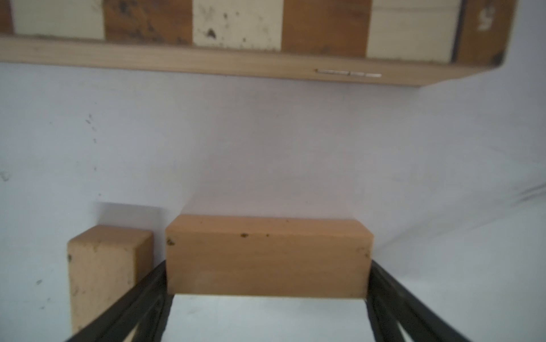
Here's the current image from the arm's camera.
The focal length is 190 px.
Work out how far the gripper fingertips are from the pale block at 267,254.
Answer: I estimate 2.4 cm.
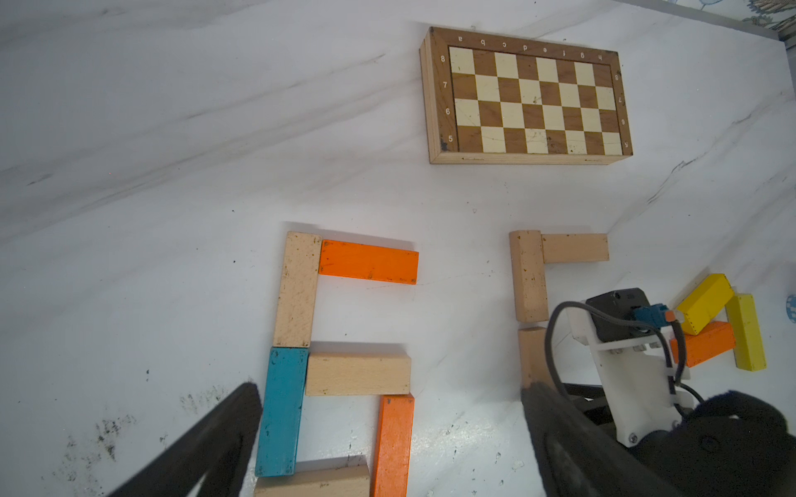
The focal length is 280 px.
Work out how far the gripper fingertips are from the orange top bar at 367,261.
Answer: I estimate 16.1 cm.
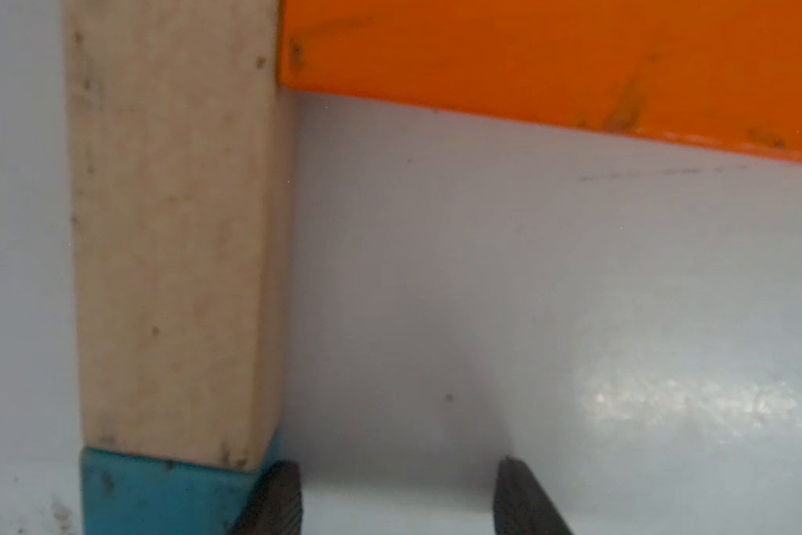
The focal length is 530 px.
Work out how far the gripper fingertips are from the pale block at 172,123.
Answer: I estimate 7.1 cm.
